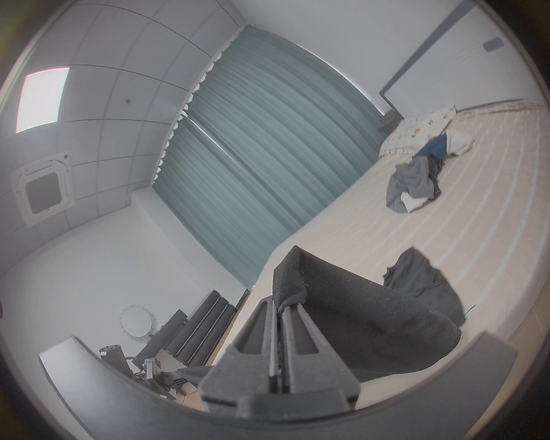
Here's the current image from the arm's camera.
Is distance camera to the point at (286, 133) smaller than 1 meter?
No
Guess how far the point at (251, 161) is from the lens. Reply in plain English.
Roughly 1.83 meters from the viewpoint.
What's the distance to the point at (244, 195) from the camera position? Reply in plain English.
Close to 2.03 meters.
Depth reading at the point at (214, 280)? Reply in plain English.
2.38 meters from the camera.
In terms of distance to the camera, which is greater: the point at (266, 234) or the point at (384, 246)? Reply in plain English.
The point at (266, 234), by depth.
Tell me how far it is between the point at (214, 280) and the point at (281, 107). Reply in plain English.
roughly 2.79 meters
